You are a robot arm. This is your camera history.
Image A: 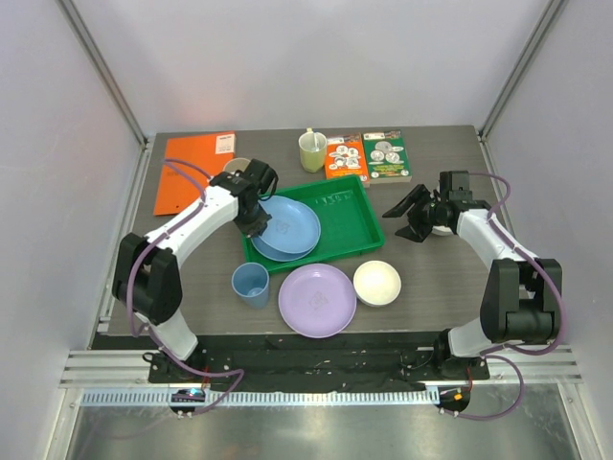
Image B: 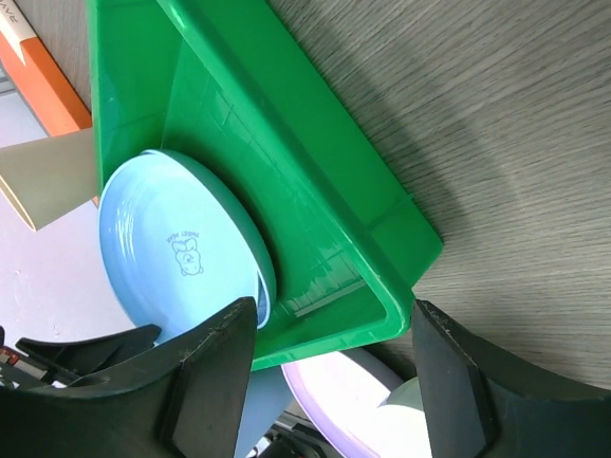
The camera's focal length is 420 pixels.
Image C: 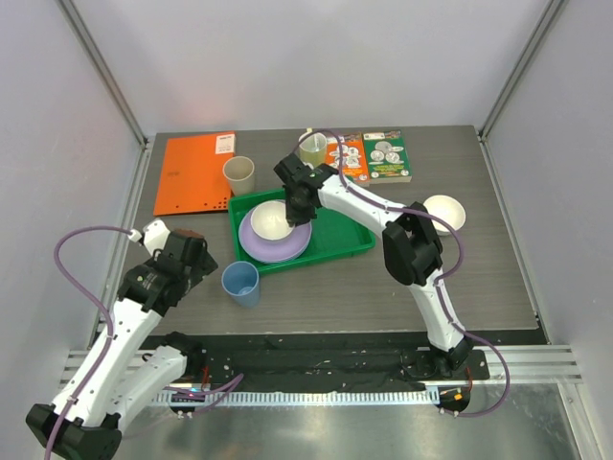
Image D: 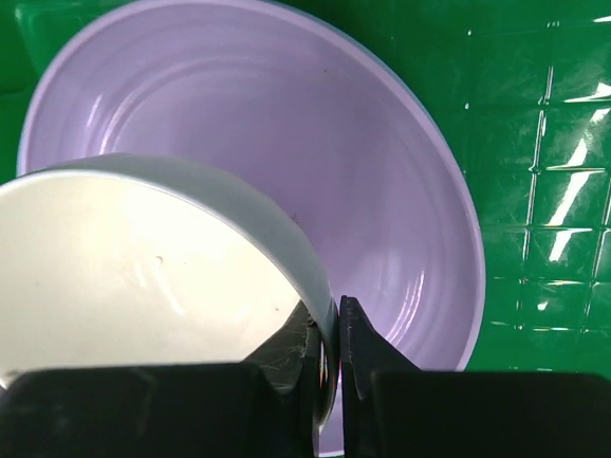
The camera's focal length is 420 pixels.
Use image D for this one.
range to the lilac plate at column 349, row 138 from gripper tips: 0.063 m
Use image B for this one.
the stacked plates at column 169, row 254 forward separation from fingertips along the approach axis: 0.195 m
